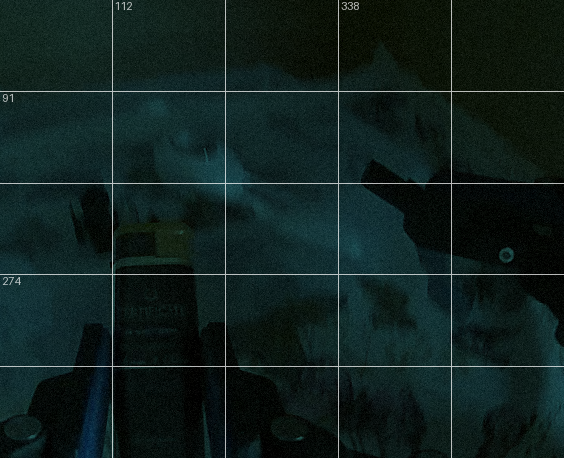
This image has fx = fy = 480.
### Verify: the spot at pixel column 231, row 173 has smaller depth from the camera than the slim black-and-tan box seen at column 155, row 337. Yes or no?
no

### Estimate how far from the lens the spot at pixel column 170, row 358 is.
~11.8 centimetres

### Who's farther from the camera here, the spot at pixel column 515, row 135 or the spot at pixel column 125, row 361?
the spot at pixel column 515, row 135

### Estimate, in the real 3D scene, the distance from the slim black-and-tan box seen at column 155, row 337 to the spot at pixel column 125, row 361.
~1.1 centimetres

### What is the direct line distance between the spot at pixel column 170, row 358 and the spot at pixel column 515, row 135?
~41.1 centimetres

